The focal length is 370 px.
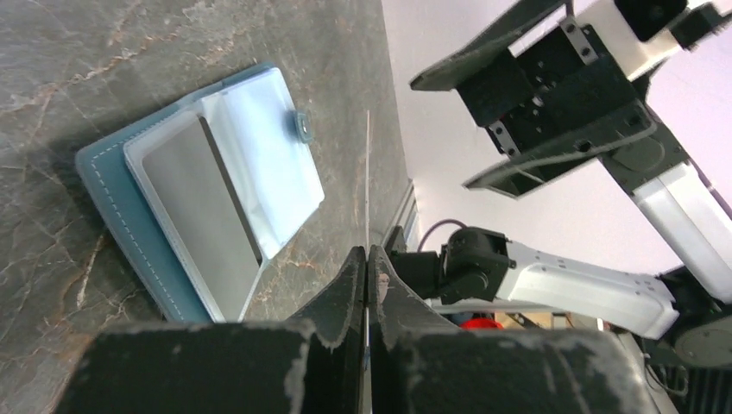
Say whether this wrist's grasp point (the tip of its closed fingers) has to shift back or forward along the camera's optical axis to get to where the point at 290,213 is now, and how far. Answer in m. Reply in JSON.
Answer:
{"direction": "forward", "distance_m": 0.087}

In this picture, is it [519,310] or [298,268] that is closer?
[298,268]

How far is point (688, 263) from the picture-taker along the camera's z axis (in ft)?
1.280

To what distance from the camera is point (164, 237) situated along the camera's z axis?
136 mm

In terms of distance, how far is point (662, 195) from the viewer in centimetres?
36.2

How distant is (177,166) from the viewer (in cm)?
14.5

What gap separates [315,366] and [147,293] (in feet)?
0.450

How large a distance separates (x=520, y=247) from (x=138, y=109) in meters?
0.429

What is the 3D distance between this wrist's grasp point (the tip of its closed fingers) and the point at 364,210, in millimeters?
285

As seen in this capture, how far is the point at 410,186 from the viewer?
74.3 centimetres

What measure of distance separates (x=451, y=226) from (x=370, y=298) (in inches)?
28.26

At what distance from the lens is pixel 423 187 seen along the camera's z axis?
30.58 inches

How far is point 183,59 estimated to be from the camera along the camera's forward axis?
6.90 inches

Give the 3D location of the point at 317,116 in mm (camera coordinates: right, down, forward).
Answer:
(-47, -79, 324)

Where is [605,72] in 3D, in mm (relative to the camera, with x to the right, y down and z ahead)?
(157, -91, 249)

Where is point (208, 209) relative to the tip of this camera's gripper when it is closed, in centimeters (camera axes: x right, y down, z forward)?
(-7.0, -1.8, 1.4)

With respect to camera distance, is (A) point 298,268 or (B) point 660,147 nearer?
(A) point 298,268

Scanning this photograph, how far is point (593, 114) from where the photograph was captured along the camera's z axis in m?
0.256

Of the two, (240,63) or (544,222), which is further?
(544,222)

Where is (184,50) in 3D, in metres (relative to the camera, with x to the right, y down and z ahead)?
(-0.089, -0.075, 0.176)

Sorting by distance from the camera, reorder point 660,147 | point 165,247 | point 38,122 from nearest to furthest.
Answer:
1. point 38,122
2. point 165,247
3. point 660,147

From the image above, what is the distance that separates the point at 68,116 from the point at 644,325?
20.99 inches

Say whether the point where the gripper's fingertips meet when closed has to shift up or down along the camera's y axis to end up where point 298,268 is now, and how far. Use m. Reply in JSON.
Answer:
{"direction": "down", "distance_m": 0.025}

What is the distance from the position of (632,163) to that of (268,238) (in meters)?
0.324

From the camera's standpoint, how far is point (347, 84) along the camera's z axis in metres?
0.409

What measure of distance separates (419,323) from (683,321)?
0.484 meters

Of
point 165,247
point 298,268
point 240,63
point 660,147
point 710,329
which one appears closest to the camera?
point 165,247
